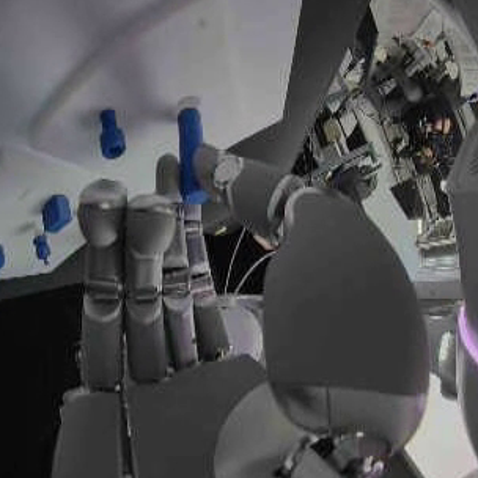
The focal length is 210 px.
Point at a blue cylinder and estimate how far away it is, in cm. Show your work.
Location: (110, 140)
Edge pixels: (112, 109), (112, 158)
Size in pixels = 158 − 109 = 49 px
True size ≈ 2.2 cm
Depth = focal length × true size ÷ size in pixels = 210 × 2.2 ÷ 49 = 9.4 cm
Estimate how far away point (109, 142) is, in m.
0.09
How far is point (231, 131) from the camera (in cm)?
20.0
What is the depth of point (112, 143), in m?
0.09
